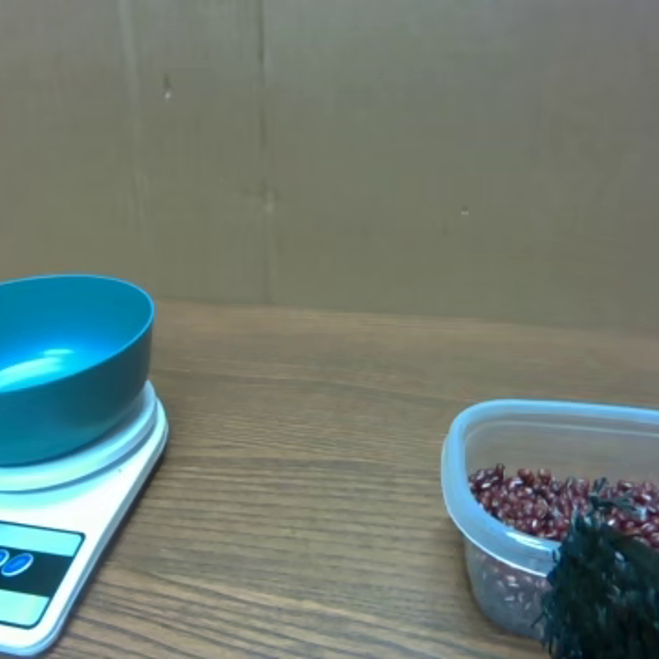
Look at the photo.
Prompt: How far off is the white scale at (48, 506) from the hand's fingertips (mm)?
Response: About 284 millimeters.

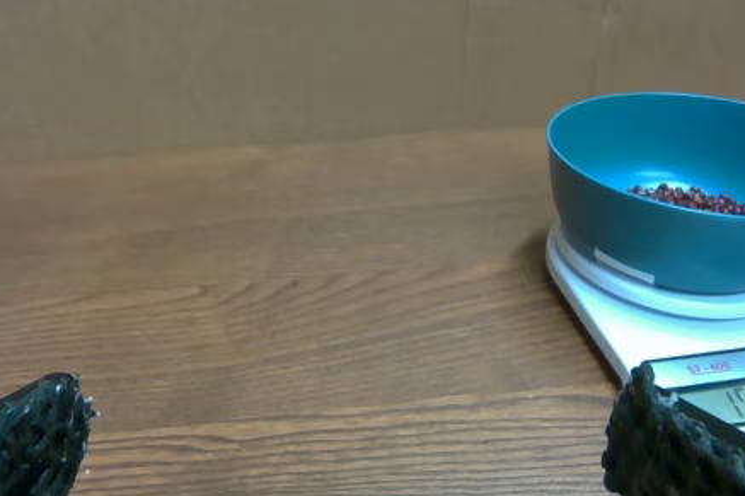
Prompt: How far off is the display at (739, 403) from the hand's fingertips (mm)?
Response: About 261 millimeters.

